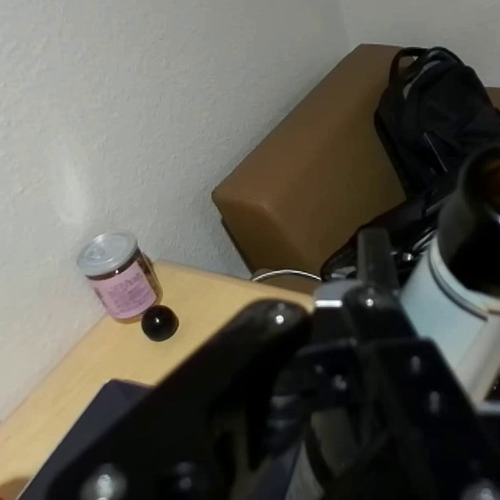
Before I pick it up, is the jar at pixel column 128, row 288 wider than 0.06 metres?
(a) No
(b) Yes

b

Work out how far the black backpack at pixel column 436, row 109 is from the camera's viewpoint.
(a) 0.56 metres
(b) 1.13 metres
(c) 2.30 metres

b

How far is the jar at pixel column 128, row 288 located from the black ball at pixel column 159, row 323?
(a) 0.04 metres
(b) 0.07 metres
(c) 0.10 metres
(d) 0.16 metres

b

